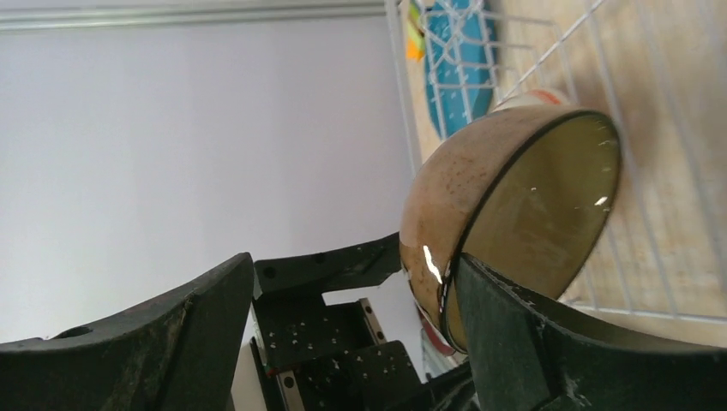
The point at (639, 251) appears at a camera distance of 246 millimetres.
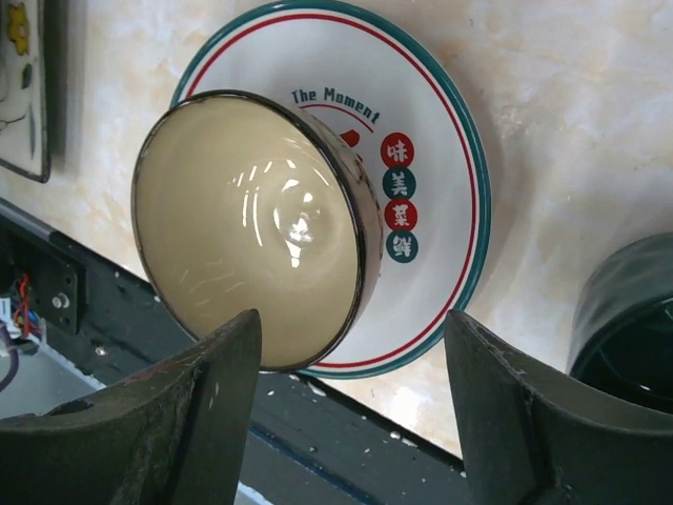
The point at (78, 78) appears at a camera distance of 333 millimetres.
